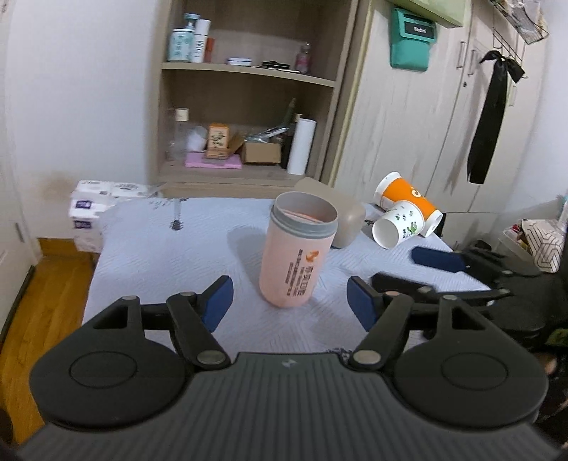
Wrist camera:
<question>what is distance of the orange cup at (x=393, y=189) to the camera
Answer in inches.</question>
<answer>19.6</answer>
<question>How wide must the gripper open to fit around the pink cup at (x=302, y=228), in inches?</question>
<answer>2.2</answer>
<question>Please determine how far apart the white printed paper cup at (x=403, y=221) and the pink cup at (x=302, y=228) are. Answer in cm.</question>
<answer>25.3</answer>
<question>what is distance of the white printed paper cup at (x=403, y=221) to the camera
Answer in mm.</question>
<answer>399</answer>
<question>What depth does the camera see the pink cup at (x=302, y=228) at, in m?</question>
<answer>0.216</answer>
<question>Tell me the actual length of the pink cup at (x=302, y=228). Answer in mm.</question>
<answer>118</answer>
